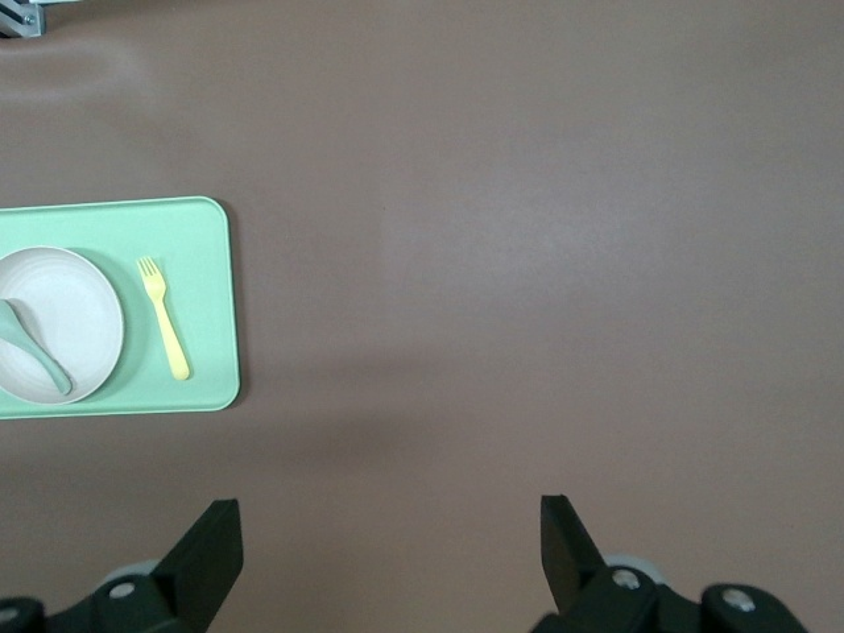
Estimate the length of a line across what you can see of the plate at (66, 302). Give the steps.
Real size ~ 19.3 cm
Edges: (61, 248), (61, 402)
Size in the image = 402 - 248 = 154 px
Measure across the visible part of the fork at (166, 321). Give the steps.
Real size ~ 16.0 cm
Edges: (146, 257), (185, 379)
Size in the image = sqrt((185 - 146)**2 + (379 - 257)**2) = 128 px
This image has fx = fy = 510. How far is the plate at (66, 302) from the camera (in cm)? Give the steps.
Depth = focal length * real size / size in the image = 510 * 19.3 / 154 = 63.9 cm
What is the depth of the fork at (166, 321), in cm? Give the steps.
Depth = focal length * real size / size in the image = 510 * 16.0 / 128 = 63.8 cm
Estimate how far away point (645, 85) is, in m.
0.592
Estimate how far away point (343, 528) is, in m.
0.646
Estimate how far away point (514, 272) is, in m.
0.614
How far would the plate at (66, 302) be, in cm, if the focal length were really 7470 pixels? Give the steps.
Depth = focal length * real size / size in the image = 7470 * 19.3 / 154 = 936.2 cm
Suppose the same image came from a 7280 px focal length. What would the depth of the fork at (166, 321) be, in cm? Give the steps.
Depth = focal length * real size / size in the image = 7280 * 16.0 / 128 = 910.0 cm
